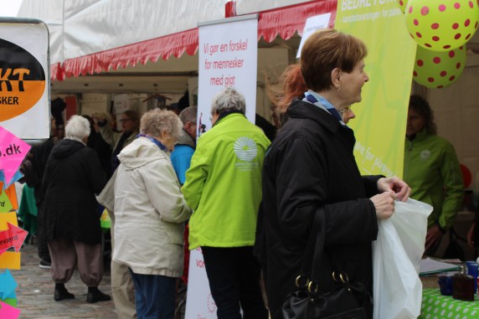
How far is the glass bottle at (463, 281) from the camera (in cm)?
394.0
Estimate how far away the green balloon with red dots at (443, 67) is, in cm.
530.5
